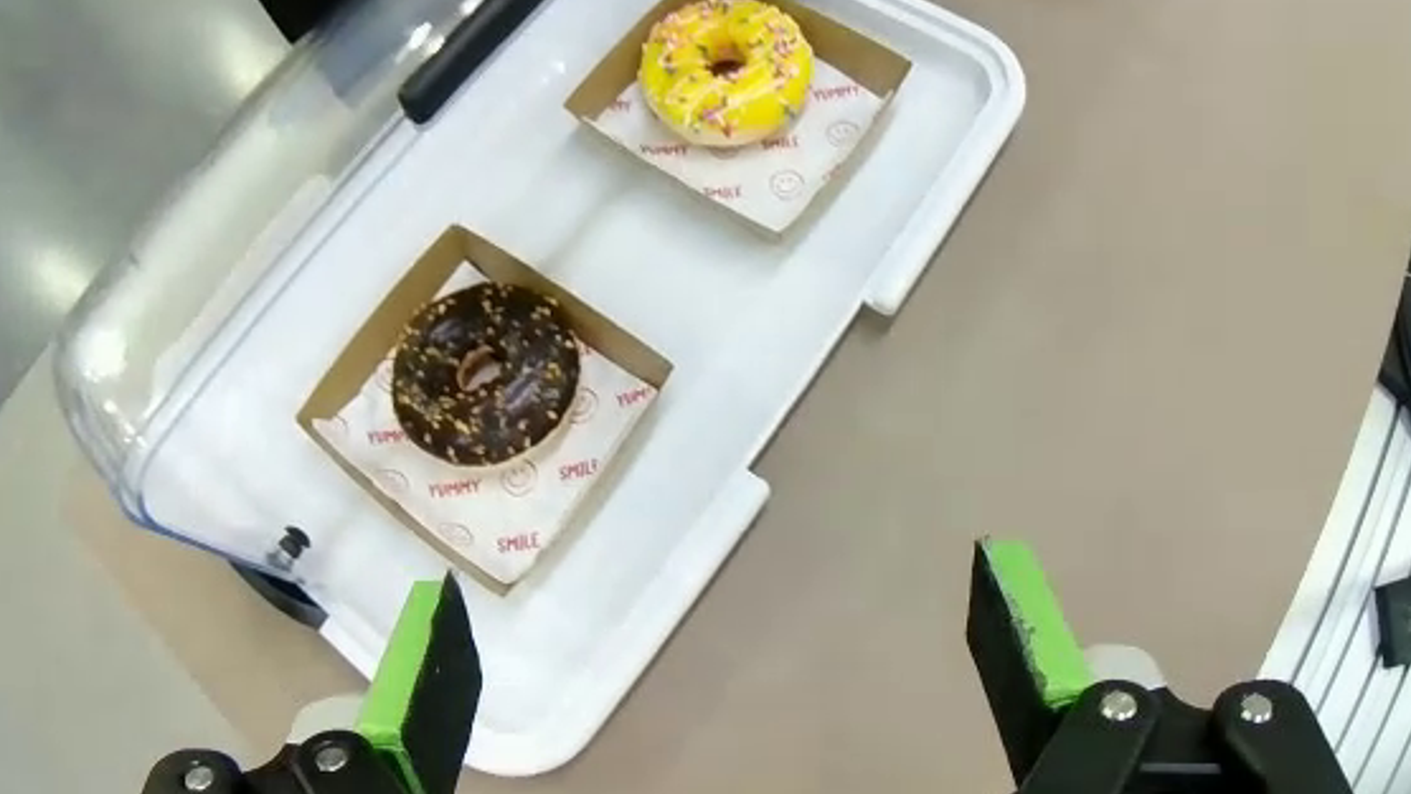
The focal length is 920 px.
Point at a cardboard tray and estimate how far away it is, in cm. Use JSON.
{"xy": [458, 247], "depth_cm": 46.2}
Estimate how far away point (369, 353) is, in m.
0.45
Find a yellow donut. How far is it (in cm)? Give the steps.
Location: (724, 59)
Edge pixels: (640, 72), (810, 72)
Apparent span = 810 − 640 = 170 px
Actual span ≈ 9.1 cm
Depth = focal length × actual span / apparent span = 920 × 9.1 / 170 = 49.2 cm
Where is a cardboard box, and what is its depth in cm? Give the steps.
Location: (767, 183)
Edge pixels: (632, 25), (854, 157)
Apparent span = √((854 − 632)² + (157 − 25)²) = 258 px
Actual span ≈ 14.4 cm
Depth = focal length × actual span / apparent span = 920 × 14.4 / 258 = 51.3 cm
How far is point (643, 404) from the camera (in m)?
0.43
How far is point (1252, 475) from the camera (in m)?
0.40
